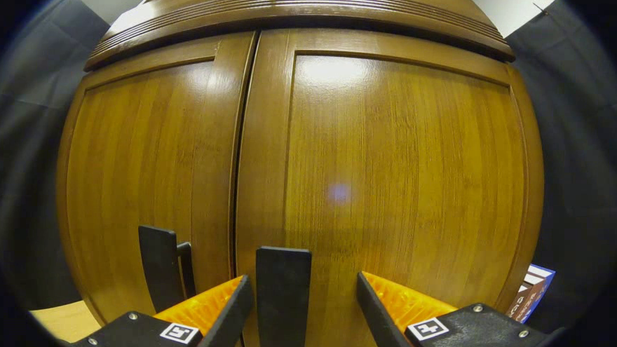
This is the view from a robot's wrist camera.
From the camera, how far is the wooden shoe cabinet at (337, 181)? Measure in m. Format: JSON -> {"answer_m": 0.154}
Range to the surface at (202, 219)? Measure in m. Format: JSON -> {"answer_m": 0.157}
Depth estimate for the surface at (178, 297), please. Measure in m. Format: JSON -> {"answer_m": 0.115}
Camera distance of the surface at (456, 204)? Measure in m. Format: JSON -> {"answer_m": 0.145}
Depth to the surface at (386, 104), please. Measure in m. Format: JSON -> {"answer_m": 0.157}
